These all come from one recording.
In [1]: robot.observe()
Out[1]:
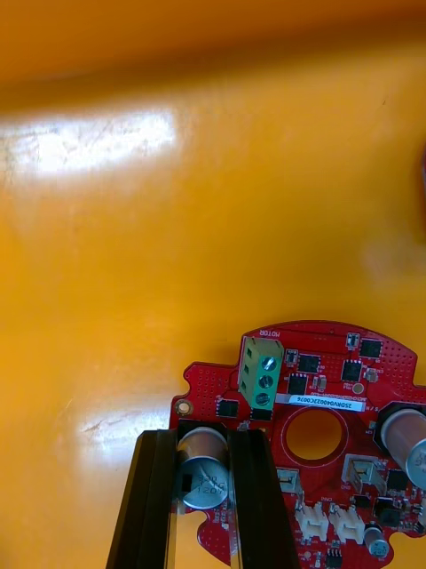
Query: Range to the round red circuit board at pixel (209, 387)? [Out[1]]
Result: roughly 11.3 cm
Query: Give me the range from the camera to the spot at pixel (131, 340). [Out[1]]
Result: roughly 12.8 cm
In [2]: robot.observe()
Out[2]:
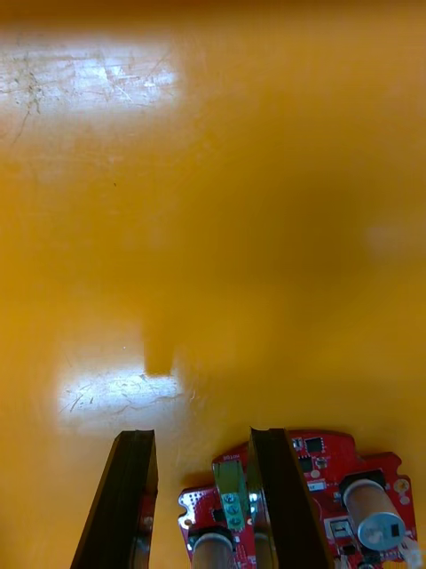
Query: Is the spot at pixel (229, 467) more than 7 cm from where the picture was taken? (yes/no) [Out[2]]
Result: yes
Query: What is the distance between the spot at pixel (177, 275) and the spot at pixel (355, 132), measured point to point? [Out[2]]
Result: roughly 6.3 cm
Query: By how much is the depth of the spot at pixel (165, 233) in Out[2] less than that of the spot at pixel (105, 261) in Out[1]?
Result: 2.0 cm
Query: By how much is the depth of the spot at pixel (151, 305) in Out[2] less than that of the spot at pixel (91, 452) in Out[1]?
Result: 3.2 cm
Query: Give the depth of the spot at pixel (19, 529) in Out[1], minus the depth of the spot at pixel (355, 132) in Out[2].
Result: 6.2 cm
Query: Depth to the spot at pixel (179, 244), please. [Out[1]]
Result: roughly 11.9 cm
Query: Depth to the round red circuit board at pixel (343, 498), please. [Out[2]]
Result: roughly 13.0 cm
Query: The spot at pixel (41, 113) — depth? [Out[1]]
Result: roughly 10.9 cm
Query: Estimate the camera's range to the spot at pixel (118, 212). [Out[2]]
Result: roughly 9.8 cm
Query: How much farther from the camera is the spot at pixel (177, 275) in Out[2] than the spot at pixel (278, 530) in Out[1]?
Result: 3.5 cm
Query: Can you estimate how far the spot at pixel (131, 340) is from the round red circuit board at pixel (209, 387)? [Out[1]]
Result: roughly 3.4 cm
